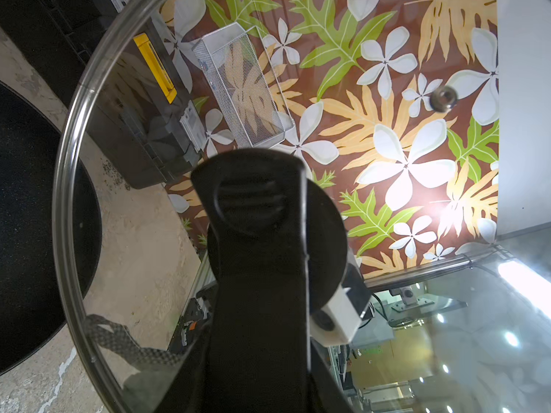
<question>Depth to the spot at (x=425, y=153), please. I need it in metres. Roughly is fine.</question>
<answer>0.73 metres.</answer>
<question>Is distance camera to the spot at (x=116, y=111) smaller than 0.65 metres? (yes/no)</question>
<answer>Yes.</answer>
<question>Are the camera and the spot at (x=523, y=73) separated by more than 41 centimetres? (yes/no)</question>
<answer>Yes.</answer>
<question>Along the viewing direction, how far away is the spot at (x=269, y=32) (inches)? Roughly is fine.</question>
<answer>24 inches.</answer>
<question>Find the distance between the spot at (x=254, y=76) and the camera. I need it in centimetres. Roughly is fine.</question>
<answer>65 centimetres.</answer>
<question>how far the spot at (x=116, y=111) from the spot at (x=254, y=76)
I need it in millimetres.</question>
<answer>352 millimetres.</answer>
